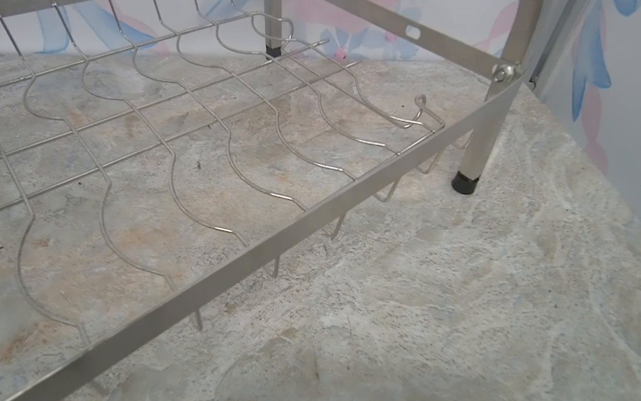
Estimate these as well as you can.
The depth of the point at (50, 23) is 39 centimetres.
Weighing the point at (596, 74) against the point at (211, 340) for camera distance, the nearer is the point at (211, 340).
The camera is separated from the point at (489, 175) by 29 centimetres.
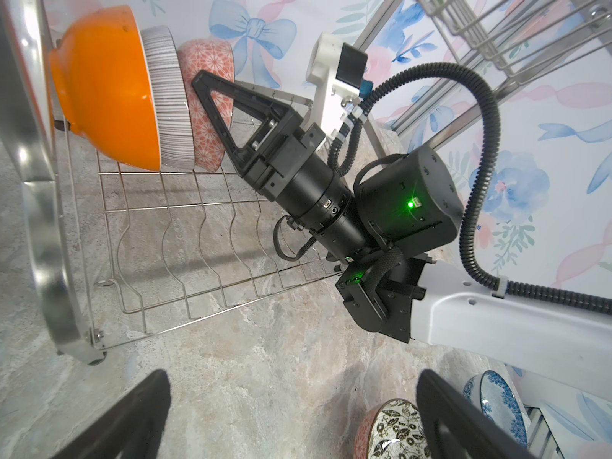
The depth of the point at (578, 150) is 52 centimetres.
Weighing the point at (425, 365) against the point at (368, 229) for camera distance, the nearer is the point at (368, 229).
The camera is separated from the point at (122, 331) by 23 centimetres.
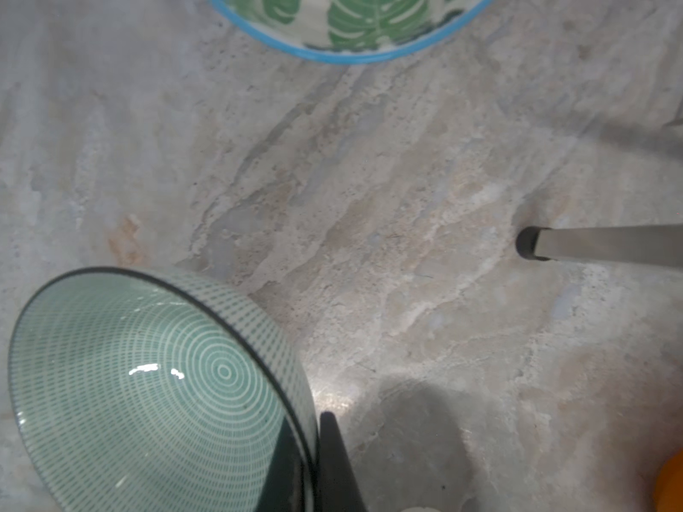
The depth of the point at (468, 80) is 15 centimetres.
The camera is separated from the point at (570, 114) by 15 centimetres.
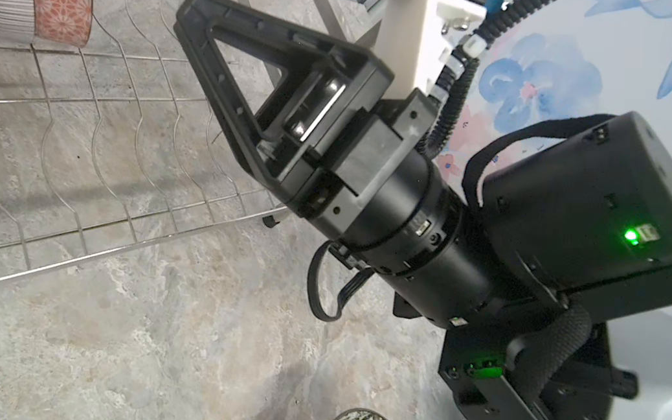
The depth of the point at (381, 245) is 22 centimetres.
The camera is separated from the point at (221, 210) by 39 centimetres.
